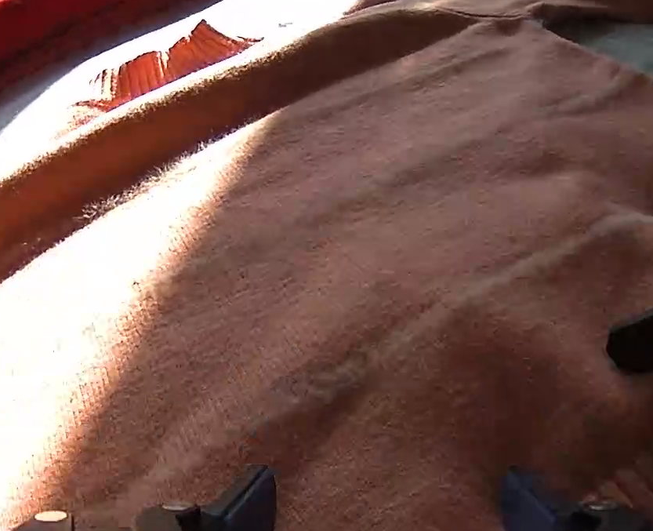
- Guess how far the point at (272, 56) is from the lens.
- about 0.347 m
- Work out how far the point at (181, 168) is from the point at (272, 56).
- about 0.097 m
- Quick one: depth of the point at (593, 381)?
- about 0.162 m
- If you stretched a string from the point at (593, 381) straight to the point at (302, 491), how long would it be?
- about 0.093 m
- How far does the point at (302, 491) lie from the point of view of this shot?
- about 0.154 m
